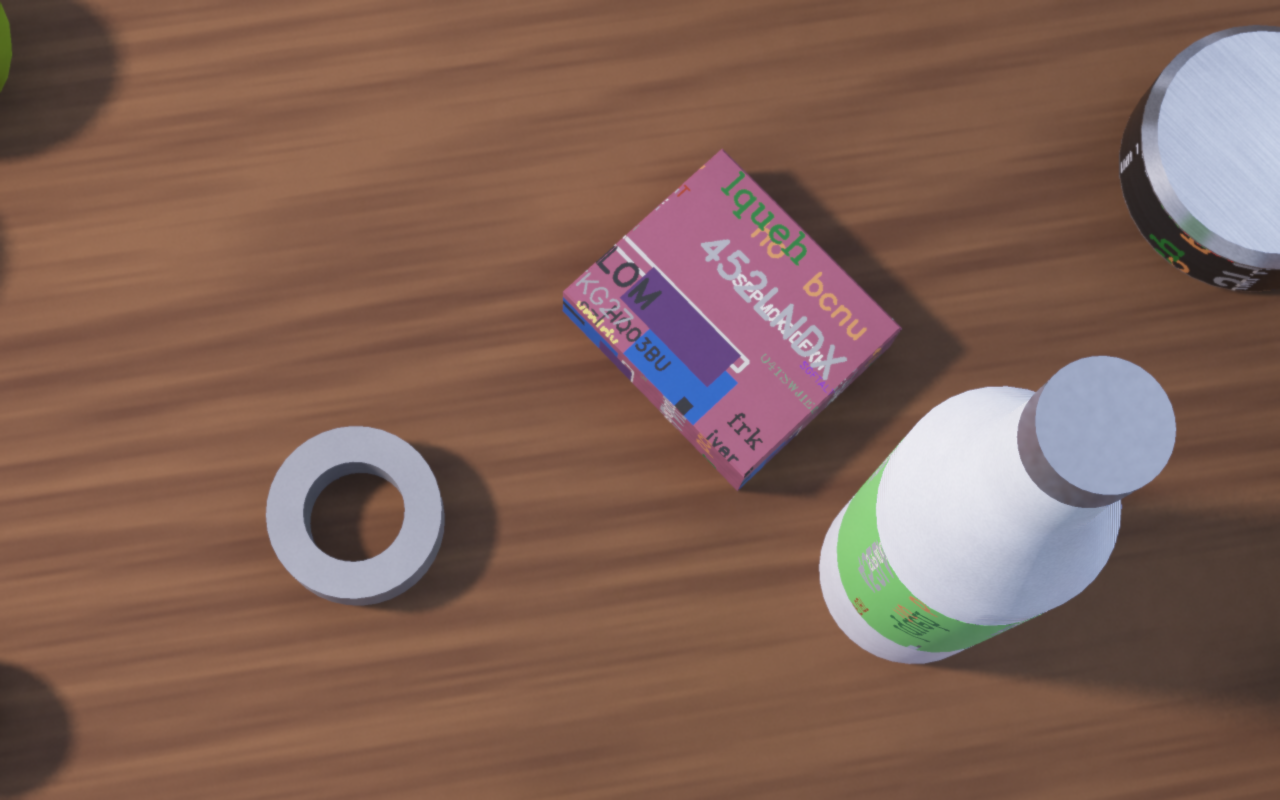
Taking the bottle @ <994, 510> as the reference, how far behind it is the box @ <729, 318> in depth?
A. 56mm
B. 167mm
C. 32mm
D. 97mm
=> B
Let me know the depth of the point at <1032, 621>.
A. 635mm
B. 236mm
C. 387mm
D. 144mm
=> A
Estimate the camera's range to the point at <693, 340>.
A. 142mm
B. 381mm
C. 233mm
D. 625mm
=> D
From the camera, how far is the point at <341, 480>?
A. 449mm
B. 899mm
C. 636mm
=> C
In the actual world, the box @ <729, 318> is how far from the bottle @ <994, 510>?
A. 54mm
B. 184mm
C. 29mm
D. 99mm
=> B
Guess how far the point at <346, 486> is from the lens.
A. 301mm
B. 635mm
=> B
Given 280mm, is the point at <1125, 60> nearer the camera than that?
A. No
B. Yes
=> A
